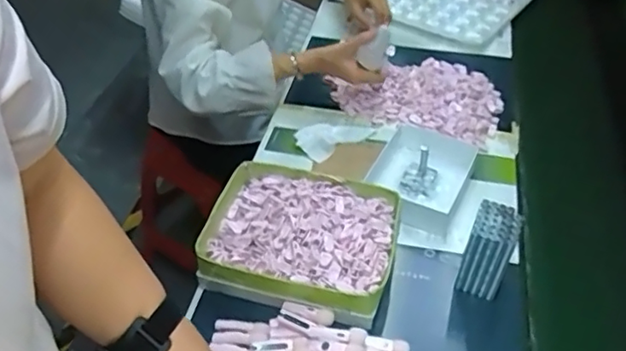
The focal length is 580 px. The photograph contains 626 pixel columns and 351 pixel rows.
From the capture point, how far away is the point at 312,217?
0.738 metres

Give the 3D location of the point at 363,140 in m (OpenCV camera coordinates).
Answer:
(0.083, -0.058, 0.959)

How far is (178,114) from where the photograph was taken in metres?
1.165

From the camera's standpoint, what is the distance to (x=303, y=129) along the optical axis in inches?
38.23

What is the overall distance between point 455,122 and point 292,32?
987mm

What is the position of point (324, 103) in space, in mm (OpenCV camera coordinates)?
(21, -128, 1040)

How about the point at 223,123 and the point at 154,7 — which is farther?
the point at 223,123

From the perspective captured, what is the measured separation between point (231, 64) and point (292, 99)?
0.141 meters

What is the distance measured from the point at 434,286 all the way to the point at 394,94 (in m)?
0.399

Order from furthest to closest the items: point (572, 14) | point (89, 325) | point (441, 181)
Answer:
point (572, 14)
point (441, 181)
point (89, 325)

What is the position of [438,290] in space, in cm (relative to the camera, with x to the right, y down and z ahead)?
(16.1, 14.8, 74.8)

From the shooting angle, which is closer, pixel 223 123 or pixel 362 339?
pixel 362 339

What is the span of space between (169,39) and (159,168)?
0.506 metres

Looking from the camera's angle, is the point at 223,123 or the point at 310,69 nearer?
the point at 310,69

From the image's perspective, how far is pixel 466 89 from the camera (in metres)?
0.991

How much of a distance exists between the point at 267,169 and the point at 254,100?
209 mm

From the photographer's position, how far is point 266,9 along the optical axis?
1.067m

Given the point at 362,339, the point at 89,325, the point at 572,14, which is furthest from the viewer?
the point at 572,14

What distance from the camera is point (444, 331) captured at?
2.359ft

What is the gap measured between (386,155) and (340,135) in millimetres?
82

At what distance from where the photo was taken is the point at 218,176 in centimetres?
121.8

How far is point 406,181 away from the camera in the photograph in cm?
85.2

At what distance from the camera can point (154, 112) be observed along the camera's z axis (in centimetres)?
122.7
